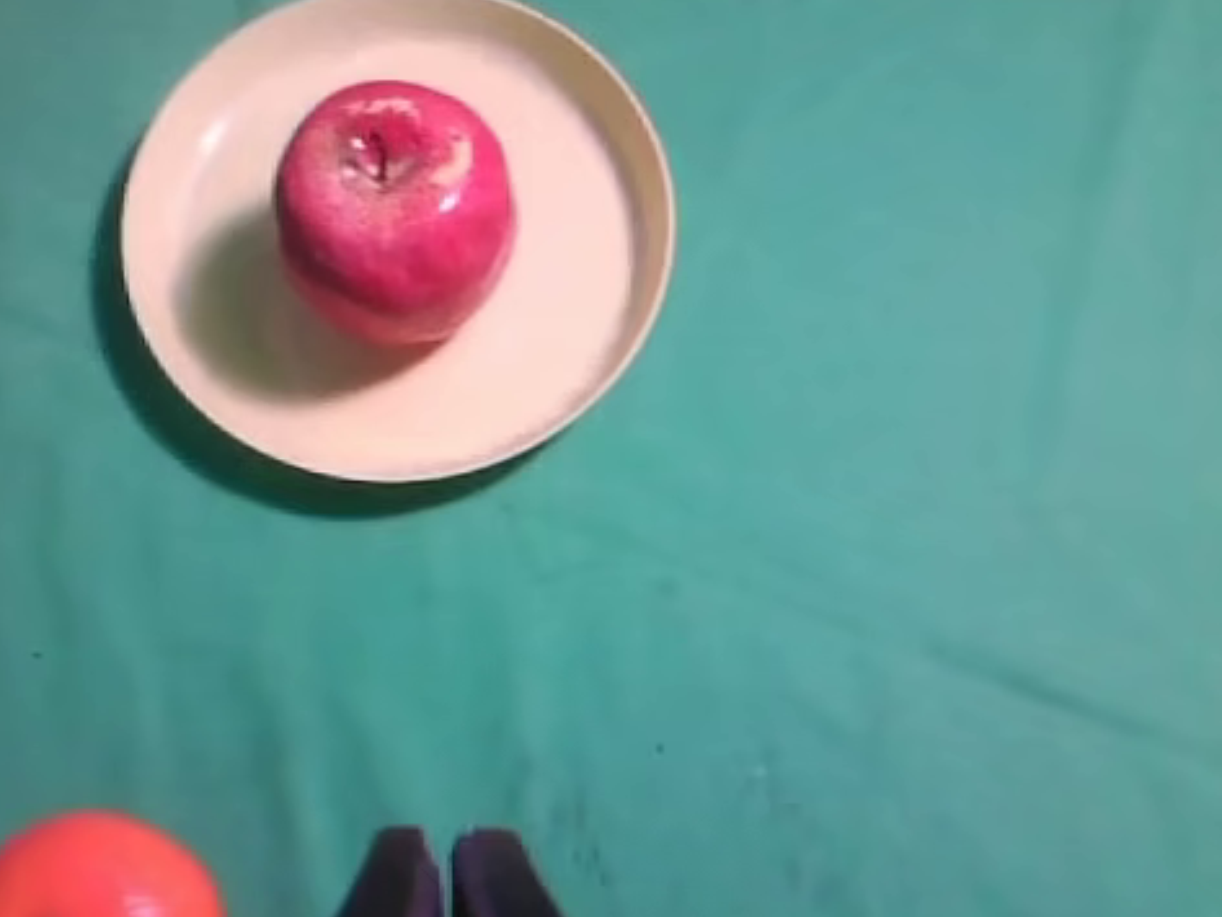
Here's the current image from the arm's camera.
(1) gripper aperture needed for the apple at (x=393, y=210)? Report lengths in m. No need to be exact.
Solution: Around 0.07 m across.
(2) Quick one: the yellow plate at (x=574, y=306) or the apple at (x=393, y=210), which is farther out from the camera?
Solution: The yellow plate.
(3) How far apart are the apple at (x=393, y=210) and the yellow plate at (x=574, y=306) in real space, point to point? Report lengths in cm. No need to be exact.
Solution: Somewhere around 10 cm.
